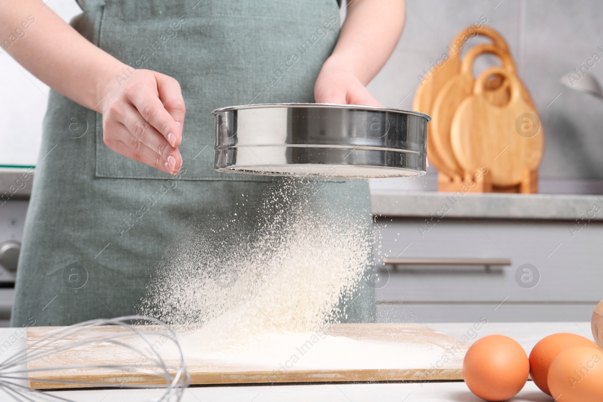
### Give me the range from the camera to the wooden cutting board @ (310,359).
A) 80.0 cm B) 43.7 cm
A)

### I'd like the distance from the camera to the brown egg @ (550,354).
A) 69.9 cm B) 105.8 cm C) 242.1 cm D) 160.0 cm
A)

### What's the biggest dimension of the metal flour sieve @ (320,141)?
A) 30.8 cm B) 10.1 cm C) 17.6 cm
C)

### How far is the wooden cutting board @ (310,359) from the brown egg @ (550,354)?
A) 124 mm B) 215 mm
B)

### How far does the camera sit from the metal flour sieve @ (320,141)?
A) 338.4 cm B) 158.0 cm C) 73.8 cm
C)

